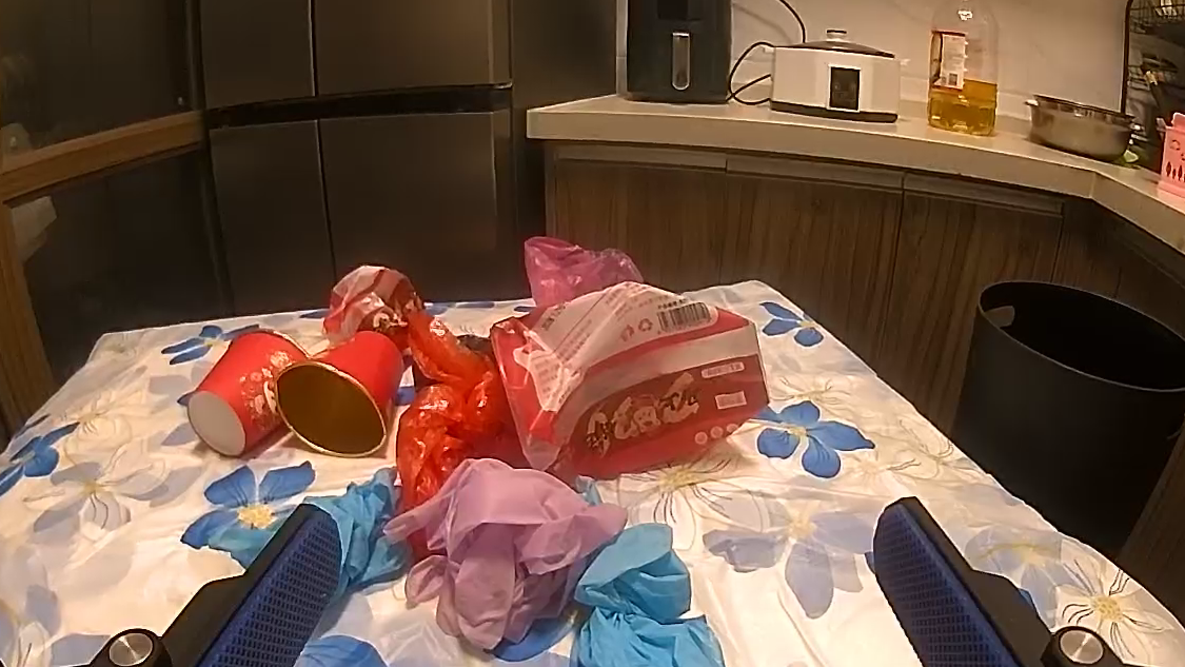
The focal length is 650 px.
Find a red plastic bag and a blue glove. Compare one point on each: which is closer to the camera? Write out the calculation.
Red plastic bag: at (564, 273), depth ~ 55.5 cm
Blue glove: at (657, 658), depth ~ 26.1 cm
Compare the depths: 26.1 < 55.5
Closer: blue glove
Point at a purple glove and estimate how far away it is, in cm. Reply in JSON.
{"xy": [511, 538], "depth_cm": 27.3}
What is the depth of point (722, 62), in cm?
129.0
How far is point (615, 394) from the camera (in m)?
0.38
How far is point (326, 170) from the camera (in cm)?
109.5
